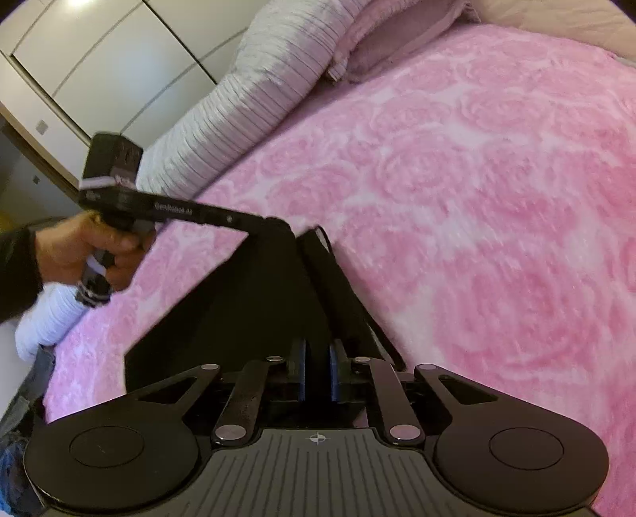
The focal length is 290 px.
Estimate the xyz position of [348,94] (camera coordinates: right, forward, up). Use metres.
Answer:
(0.063, 0.396, 0.275)

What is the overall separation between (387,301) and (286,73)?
43.0 cm

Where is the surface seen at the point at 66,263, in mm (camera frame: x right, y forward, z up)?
(-236, 218, 9)

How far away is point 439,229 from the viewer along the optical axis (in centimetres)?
21.2

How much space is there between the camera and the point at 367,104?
353mm

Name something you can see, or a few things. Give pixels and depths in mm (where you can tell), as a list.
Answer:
- pink rose-patterned blanket (497, 199): 192 mm
- dark sleeve (18, 273)
- black garment (246, 318)
- striped white duvet (246, 99): 448 mm

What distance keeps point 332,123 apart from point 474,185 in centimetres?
23.9

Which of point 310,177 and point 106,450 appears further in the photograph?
point 310,177

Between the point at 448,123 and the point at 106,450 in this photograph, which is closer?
the point at 106,450

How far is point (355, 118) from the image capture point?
35.1 cm

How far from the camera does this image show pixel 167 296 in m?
0.422

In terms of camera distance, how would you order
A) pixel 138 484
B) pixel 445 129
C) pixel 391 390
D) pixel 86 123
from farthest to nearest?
pixel 86 123 > pixel 445 129 > pixel 391 390 > pixel 138 484

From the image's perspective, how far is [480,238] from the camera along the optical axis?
0.620 feet

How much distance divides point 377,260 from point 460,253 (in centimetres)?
6.6

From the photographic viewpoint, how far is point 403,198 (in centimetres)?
24.7

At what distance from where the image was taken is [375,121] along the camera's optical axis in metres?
0.324

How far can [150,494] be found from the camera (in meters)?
0.034

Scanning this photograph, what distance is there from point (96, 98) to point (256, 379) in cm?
218.6
